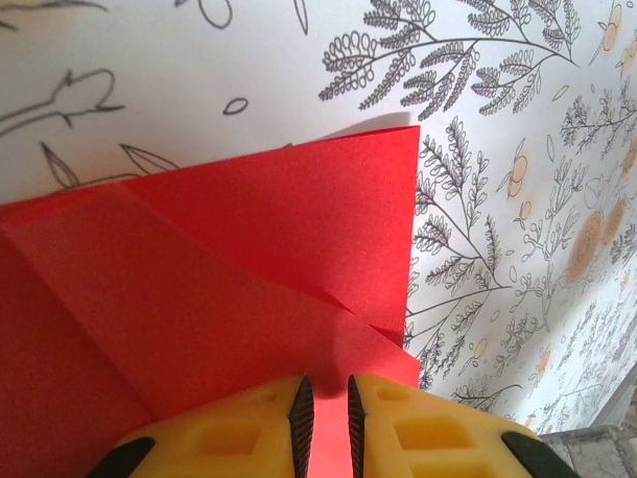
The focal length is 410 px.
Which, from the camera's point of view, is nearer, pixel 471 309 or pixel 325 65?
pixel 325 65

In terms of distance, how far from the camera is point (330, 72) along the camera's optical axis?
0.236 feet

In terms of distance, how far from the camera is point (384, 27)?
7.7 cm

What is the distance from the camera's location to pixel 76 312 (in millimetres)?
55

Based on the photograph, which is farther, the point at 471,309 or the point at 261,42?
the point at 471,309

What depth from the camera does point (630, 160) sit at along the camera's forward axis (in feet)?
0.698

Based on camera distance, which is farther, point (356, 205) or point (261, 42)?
point (356, 205)

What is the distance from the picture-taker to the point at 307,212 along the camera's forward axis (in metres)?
0.077

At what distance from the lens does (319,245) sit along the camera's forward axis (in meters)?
0.082

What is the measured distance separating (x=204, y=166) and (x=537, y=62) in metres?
0.107

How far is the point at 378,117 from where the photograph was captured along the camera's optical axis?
0.271ft

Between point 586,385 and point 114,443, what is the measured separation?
37.8 cm

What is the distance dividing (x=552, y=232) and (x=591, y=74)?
0.061 m

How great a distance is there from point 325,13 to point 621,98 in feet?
0.560

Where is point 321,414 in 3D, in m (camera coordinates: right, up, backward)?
(0.001, -0.043, -0.098)

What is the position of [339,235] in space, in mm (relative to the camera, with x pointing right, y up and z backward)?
(4, 1, -84)

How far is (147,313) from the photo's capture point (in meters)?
0.062

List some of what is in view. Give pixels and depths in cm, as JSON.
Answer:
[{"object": "red paper", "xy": [242, 263], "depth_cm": 7.1}]
